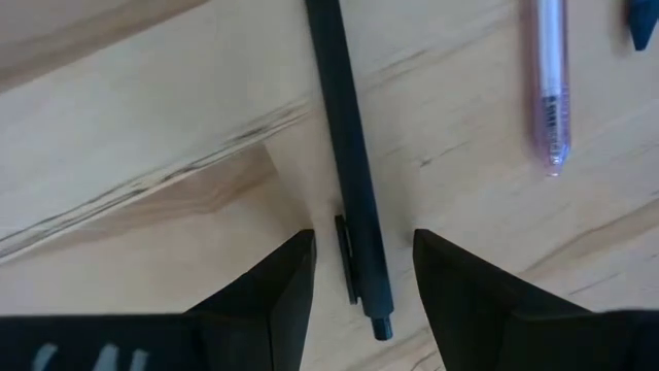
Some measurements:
Relative to where the gripper currently aims, the pink pen lies 58 millimetres to the right and 47 millimetres up.
The z-distance from the camera to the pink pen is 105 millimetres.
